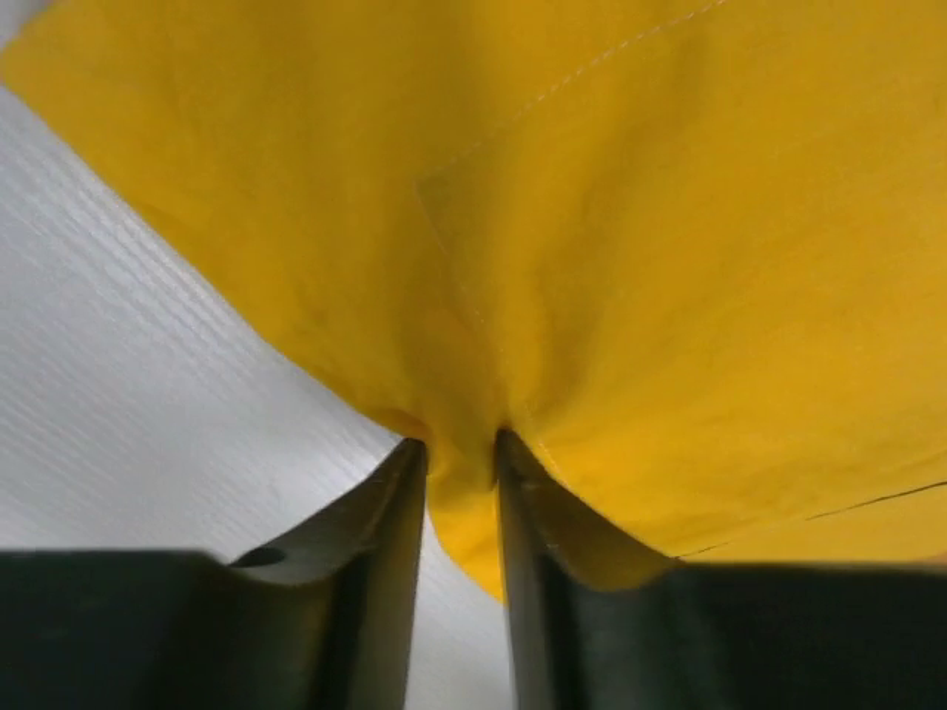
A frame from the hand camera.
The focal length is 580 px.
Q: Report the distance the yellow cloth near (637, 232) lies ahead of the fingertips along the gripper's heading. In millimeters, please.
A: 12 mm
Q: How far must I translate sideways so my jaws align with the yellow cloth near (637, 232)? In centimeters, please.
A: right 3.6 cm
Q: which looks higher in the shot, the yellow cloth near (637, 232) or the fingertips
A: the yellow cloth near (637, 232)
